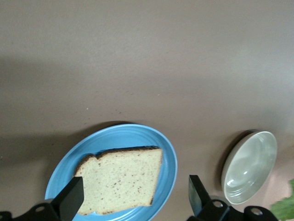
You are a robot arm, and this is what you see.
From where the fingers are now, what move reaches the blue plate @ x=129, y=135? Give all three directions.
left 19mm, then up 19mm, then forward 105mm

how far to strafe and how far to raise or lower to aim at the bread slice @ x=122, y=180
left 29mm, then down 47mm

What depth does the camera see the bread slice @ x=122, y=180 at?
about 264mm

